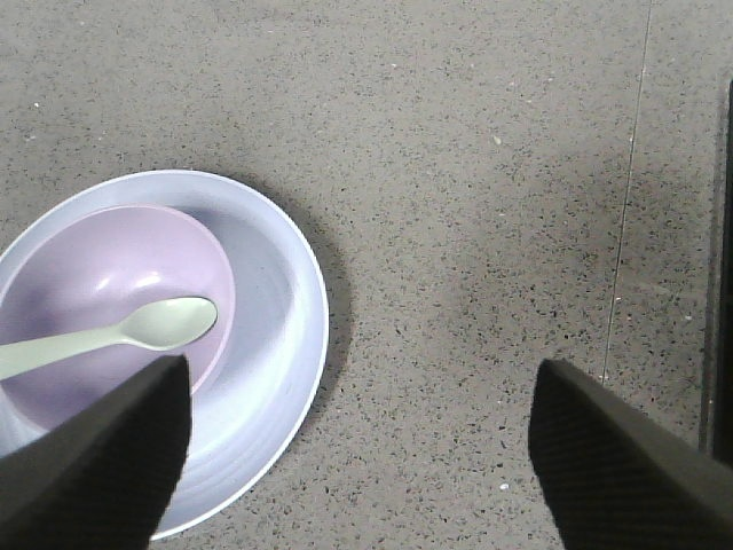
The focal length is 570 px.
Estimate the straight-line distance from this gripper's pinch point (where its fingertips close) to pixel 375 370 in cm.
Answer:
22.4

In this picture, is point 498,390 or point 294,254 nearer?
point 498,390

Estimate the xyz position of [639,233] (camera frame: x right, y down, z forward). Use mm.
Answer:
(173, -13, 367)

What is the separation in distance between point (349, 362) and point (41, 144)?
0.297 m

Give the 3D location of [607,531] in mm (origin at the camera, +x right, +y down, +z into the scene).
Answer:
(38, 44, 91)

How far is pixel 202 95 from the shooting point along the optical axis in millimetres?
448

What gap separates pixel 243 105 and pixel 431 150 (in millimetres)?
149

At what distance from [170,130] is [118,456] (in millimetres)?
386

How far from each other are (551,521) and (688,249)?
0.612 ft

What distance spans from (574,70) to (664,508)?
1.343ft

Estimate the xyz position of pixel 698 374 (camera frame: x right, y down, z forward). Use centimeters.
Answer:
(18.7, 6.9, 32.7)

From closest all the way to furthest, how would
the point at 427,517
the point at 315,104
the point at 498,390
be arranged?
1. the point at 427,517
2. the point at 498,390
3. the point at 315,104

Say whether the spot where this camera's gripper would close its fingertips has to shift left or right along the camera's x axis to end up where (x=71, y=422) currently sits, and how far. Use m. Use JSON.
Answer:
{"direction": "left", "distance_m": 0.046}

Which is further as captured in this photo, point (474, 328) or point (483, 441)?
point (474, 328)

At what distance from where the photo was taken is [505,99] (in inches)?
16.63

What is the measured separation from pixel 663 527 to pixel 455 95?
385mm

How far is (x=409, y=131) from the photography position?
0.417 metres

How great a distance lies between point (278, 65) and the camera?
0.456 meters

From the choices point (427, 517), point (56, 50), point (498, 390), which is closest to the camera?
point (427, 517)

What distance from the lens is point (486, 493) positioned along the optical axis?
307mm

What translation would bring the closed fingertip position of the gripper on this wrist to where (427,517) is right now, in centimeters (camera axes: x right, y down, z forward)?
(3.2, 11.0, 18.4)

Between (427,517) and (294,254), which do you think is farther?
(294,254)

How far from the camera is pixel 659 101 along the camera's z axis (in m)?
0.411

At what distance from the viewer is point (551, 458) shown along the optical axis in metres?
0.112

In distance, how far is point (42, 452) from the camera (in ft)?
0.261

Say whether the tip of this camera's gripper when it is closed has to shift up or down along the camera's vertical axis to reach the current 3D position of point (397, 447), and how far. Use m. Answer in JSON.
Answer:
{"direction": "down", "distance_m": 0.079}

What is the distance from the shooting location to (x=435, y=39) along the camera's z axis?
1.490 feet
